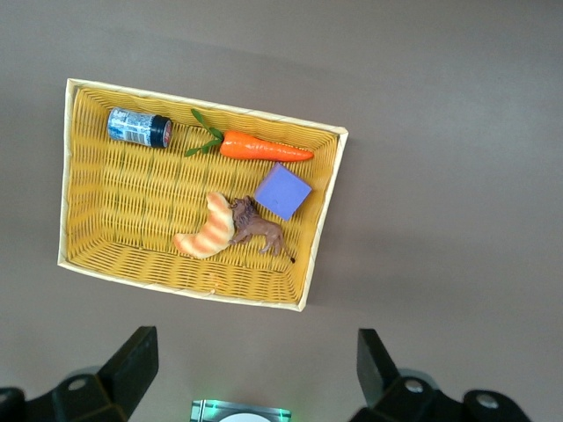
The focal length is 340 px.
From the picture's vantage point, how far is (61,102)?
1.713 ft

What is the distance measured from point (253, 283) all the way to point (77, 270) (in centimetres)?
27.1

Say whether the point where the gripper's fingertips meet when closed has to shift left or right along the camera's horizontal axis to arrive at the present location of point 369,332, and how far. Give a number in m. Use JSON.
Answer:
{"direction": "right", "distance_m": 0.046}

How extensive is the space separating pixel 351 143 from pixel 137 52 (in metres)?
0.357

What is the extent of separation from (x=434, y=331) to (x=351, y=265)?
0.690 feet

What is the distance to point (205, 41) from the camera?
50.9 cm

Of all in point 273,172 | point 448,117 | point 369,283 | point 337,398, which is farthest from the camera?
point 337,398

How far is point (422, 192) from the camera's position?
571 mm

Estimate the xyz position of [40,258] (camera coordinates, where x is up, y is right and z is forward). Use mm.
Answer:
(-80, -415, 576)

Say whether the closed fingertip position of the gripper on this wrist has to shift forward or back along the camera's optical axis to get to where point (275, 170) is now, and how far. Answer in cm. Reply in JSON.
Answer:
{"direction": "forward", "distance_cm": 33.6}

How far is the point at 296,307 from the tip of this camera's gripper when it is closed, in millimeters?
379

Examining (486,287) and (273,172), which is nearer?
(273,172)

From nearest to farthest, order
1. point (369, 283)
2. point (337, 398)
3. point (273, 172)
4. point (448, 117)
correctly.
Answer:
1. point (273, 172)
2. point (448, 117)
3. point (369, 283)
4. point (337, 398)

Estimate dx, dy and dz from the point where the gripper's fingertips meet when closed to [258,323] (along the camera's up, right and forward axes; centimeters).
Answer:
(-14.2, -3.5, 45.1)

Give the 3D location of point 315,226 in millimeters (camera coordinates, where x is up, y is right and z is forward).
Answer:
(-21, 48, 515)

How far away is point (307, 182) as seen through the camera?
0.555 metres

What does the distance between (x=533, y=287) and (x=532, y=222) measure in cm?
12.3

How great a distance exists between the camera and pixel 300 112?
21.08 inches

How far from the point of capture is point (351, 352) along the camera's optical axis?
0.634 metres

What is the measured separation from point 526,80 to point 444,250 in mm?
301

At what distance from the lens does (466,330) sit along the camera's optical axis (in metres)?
0.630

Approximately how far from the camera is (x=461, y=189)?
571 mm

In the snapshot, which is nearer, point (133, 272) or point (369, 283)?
point (133, 272)

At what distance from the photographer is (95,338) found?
61.1cm

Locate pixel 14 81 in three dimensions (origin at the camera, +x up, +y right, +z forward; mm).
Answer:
(199, -410, 514)

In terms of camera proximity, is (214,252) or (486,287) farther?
(486,287)

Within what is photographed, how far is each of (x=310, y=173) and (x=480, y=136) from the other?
28.6cm
